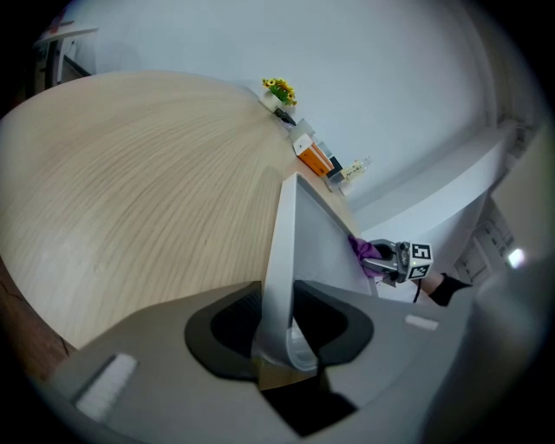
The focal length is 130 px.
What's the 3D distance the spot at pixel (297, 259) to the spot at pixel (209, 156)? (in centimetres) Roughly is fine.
I get 16 cm.

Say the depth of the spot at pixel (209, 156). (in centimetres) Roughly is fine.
It's 13 cm away.

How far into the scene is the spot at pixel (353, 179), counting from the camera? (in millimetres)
496 mm or so.

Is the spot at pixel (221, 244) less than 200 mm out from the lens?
Yes

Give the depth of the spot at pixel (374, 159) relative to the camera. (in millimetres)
I'd say 809 mm.

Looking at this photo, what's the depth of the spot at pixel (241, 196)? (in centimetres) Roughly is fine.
Looks like 14 cm.

